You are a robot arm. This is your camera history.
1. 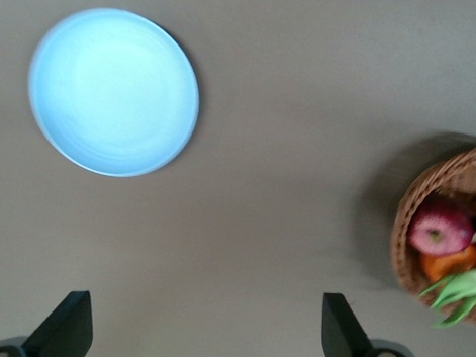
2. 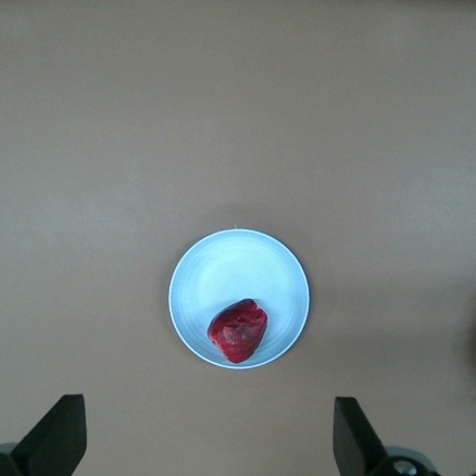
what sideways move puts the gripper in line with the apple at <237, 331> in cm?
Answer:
1.1 right
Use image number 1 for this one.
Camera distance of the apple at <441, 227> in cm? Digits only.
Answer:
46.0
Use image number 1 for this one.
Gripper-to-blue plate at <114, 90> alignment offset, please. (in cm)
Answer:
13.6 left; 12.9 up
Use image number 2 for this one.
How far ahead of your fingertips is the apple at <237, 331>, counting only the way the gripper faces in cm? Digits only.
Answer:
37.4
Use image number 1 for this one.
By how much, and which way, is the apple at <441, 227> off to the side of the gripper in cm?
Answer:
25.7 right
